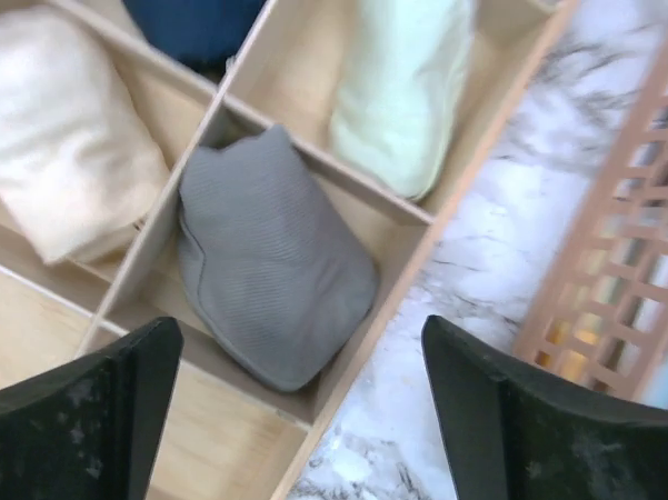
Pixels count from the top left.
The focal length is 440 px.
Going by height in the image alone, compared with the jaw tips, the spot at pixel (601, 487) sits lower.
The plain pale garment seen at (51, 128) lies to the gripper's left.
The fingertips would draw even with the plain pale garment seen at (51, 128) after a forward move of 8.3 cm.
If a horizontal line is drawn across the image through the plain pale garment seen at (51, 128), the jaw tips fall below it.
